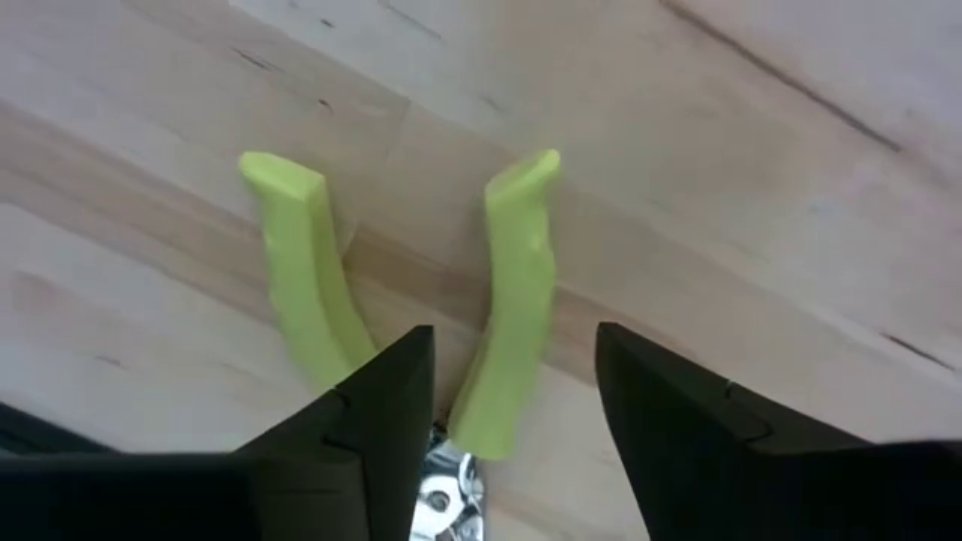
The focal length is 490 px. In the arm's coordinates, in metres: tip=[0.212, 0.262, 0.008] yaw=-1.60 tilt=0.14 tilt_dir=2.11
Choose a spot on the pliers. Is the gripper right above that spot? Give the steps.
Pliers: at (519, 301)
Going straight down, the gripper lands at: (525, 348)
Offset right in the image ≈ -0.002 m
Offset up in the image ≈ 0.013 m
Image right, in the arm's axes = (cos(yaw), sin(yaw)) = (cos(-1.60), sin(-1.60)) = (-0.029, -1.000)
Image up, in the arm's axes = (-sin(yaw), cos(yaw)) = (1.000, -0.029)
Move = offset right · image right + offset up · image up = -0.002 · (-0.029, -1.000) + 0.013 · (1.000, -0.029) = (0.013, 0.002) m
Target = tip + move = (0.212, 0.262) + (0.013, 0.002) = (0.225, 0.264) m
Distance to move = √(0.013² + 0.002²) = 0.013 m
Lined up (within 0.02 m)? 0.013 < 0.02, so yes
